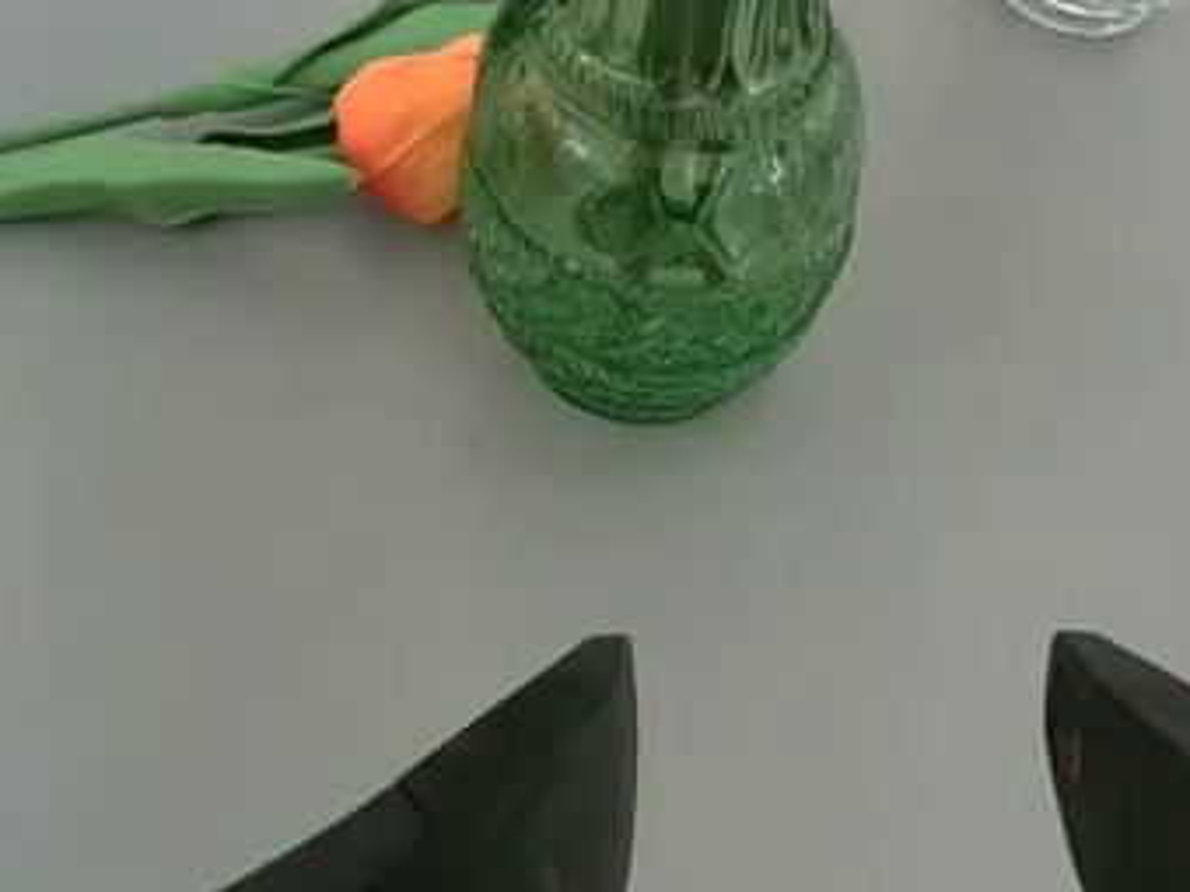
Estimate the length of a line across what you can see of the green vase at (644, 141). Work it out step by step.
Physical span ≈ 6.4 cm
Endpoints: (474, 141), (859, 141)
Span in pixels = 859 - 474 = 385 px
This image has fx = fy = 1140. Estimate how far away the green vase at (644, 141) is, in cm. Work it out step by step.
Depth = focal length · physical span / span in pixels = 1140 · 6.4 / 385 = 19.0 cm
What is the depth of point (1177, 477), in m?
0.26
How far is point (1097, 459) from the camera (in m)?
0.26
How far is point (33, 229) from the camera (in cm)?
23.8
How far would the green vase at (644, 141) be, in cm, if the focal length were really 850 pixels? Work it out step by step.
Depth = focal length · physical span / span in pixels = 850 · 6.4 / 385 = 14.1 cm
